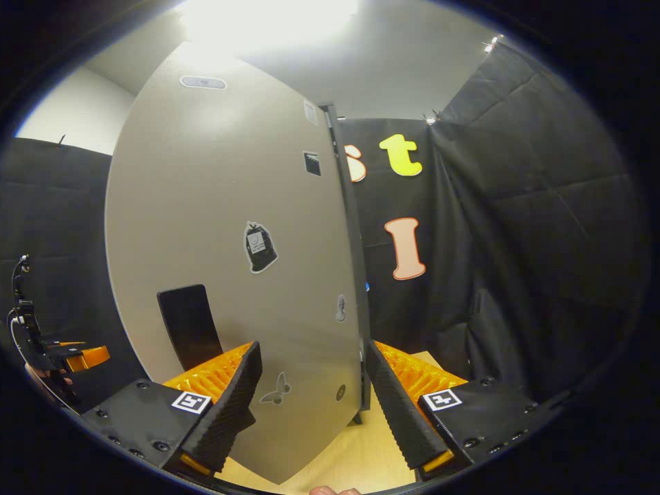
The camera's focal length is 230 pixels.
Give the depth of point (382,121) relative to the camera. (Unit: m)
1.03
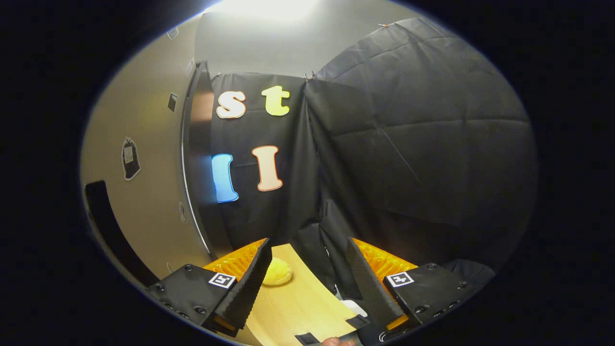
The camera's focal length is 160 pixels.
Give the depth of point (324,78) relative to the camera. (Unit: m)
0.81
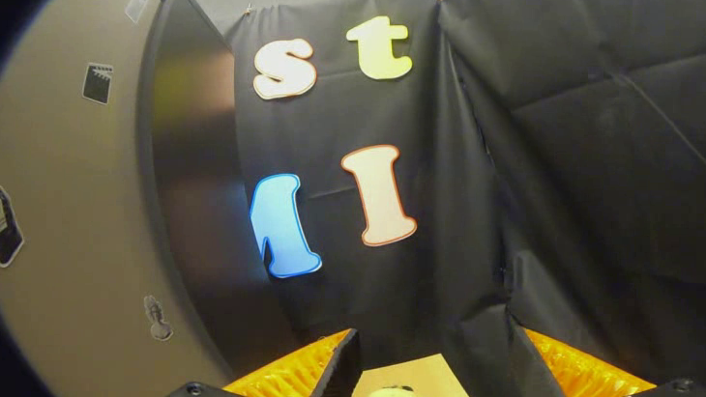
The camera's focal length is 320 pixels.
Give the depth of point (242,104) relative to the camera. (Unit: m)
0.83
